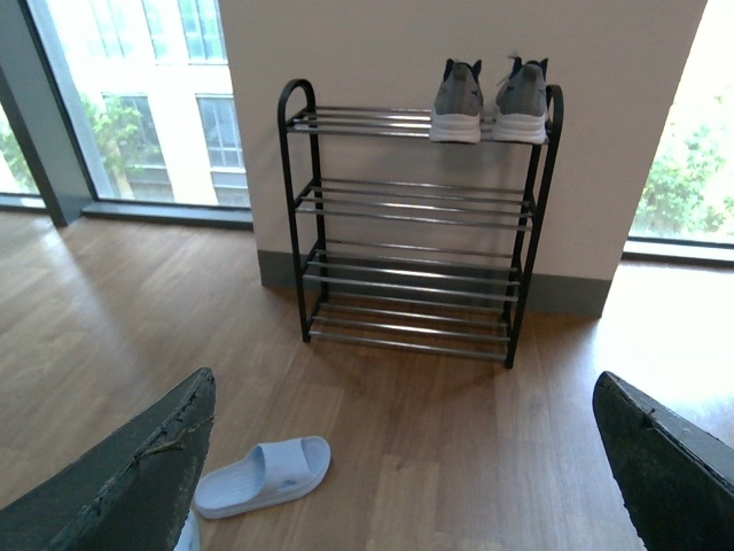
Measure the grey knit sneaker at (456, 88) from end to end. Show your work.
Real size ~ 12.8 cm
Endpoints: (455, 141), (458, 60)
Size in the image = sqrt((458 - 455)**2 + (141 - 60)**2) = 81 px
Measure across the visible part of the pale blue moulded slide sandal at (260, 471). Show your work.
Real size ~ 10.3 cm
Endpoints: (254, 446), (269, 505)
Size in the image = sqrt((269 - 254)**2 + (505 - 446)**2) = 61 px
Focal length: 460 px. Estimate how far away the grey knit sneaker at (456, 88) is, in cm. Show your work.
Distance from the camera = focal length * real size / size in the image = 460 * 12.8 / 81 = 72.7 cm
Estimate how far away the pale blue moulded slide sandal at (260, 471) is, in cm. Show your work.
Distance from the camera = focal length * real size / size in the image = 460 * 10.3 / 61 = 77.7 cm
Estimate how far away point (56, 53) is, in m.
1.553
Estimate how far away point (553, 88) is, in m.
0.722
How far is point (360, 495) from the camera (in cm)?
75.0
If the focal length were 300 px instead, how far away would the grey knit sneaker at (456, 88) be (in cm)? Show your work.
Distance from the camera = focal length * real size / size in the image = 300 * 12.8 / 81 = 47.4 cm
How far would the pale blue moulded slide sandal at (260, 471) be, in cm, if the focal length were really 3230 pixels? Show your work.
Distance from the camera = focal length * real size / size in the image = 3230 * 10.3 / 61 = 545.4 cm
